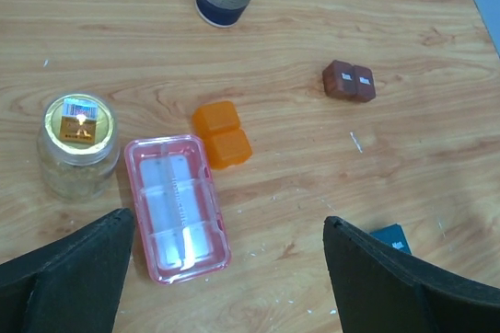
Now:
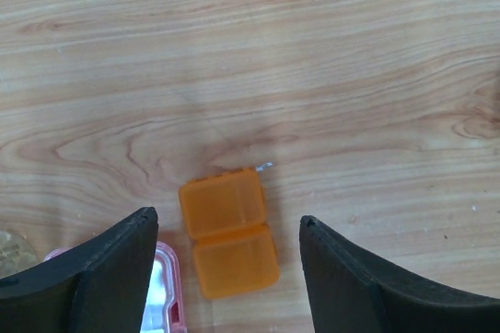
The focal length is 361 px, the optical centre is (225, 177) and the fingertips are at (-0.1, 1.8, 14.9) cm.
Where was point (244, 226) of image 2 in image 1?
[234, 124]
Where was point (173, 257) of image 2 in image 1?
[200, 140]
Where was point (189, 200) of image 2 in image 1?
[205, 111]
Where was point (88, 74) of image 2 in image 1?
[127, 55]
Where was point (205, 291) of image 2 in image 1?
[221, 157]
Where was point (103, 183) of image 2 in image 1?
[143, 114]
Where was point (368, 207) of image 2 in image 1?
[280, 127]
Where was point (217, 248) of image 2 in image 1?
[223, 136]
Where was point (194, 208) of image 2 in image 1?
[208, 115]
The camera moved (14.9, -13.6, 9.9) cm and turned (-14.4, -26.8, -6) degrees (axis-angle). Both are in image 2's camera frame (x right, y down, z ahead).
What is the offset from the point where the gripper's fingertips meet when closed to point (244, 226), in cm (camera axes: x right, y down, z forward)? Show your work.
Same point in image 1: (234, 124)
Lens distortion: small
Without the rotation = (234, 124) rotated by (14.4, 26.8, 6) degrees = (441, 20)
Parallax in y = 20 - 226 = -206 px
Pixels from centre = 20 - 177 = -157 px
Depth = (focal length · move down - pixels from centre · move ahead) / parallax = (361 · (-13.6) - (-157) · 9.9) / (-206) = (-4909.6 - (-1554.3)) / (-206) = -3355.3 / (-206) = 16.3 cm
Right of the camera = (x - centre x) · depth / focal length = (244 - 225) · 16.3 / 361 = 0.9 cm
Down from the camera = (y - centre y) · depth / focal length = (226 - 177) · 16.3 / 361 = 2.2 cm
Offset = (right, down, depth) - fingertips = (0.9, 2.2, 16.3) - (-0.1, 1.8, 14.9) = (1.0, 0.4, 1.4) cm
Would the fingertips close on that exact spot? maybe
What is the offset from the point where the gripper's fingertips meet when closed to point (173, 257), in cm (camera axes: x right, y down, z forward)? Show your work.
Same point in image 1: (200, 140)
Lens distortion: small
Without the rotation = (200, 140) rotated by (14.4, 26.8, 6) degrees = (392, 41)
Parallax in x = 392 - 173 = 219 px
Pixels from centre = 392 - 225 = 167 px
Depth = (focal length · move right - pixels from centre · move ahead) / parallax = (361 · 14.9 - 167 · 9.9) / 219 = (5378.9 - 1653.3) / 219 = 3725.6 / 219 = 17.0 cm
Right of the camera = (x - centre x) · depth / focal length = (173 - 225) · 17.0 / 361 = -2.4 cm
Down from the camera = (y - centre y) · depth / focal length = (257 - 177) · 17.0 / 361 = 3.8 cm
Offset = (right, down, depth) - fingertips = (-2.4, 3.8, 17.0) - (-0.1, 1.8, 14.9) = (-2.3, 2.0, 2.1) cm
Would the fingertips close on that exact spot? no
